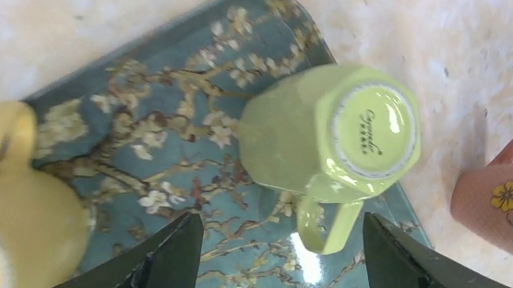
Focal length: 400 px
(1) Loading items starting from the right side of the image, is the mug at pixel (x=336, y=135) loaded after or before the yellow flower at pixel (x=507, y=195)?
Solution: After
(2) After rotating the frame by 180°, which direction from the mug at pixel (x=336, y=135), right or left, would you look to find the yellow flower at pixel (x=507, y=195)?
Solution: Left
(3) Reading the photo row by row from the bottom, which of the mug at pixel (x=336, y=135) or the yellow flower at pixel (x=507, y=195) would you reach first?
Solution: The yellow flower
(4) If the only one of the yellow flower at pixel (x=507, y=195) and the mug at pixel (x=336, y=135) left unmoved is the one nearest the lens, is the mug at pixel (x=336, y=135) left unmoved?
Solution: Yes
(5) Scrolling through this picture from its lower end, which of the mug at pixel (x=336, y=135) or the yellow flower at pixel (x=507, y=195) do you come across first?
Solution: The yellow flower
